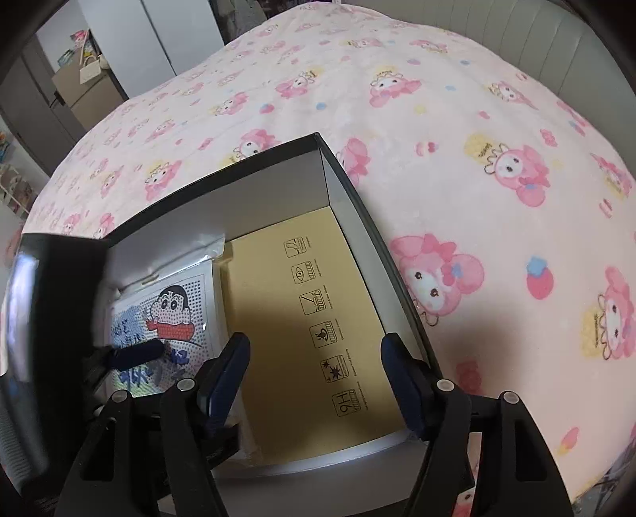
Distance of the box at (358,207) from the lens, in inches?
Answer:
5.5 inches.
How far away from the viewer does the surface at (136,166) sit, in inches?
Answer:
14.6 inches.
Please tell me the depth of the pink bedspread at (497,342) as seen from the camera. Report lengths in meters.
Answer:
0.133 meters.
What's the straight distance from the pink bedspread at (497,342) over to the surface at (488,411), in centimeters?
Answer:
10.0 centimeters.
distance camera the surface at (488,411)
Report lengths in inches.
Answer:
2.4 inches.
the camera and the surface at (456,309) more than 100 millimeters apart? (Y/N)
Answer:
Y.
